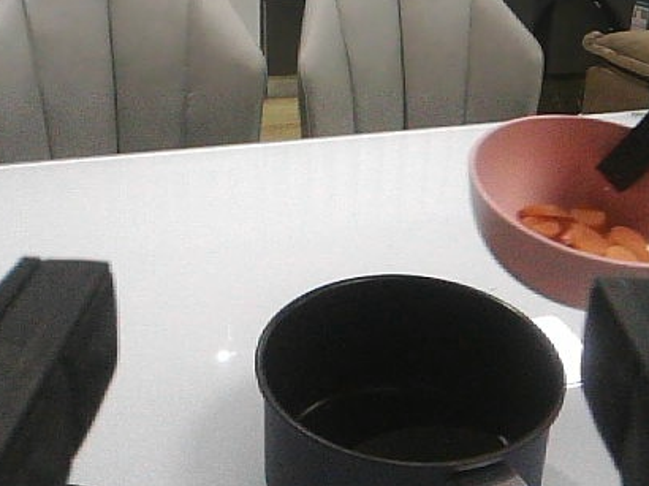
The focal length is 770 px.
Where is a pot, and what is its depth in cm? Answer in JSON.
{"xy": [412, 390], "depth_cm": 52.1}
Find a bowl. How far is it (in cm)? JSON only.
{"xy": [535, 160], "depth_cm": 43.5}
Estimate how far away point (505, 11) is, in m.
1.46
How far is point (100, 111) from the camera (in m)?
1.34
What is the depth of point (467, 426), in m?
0.50
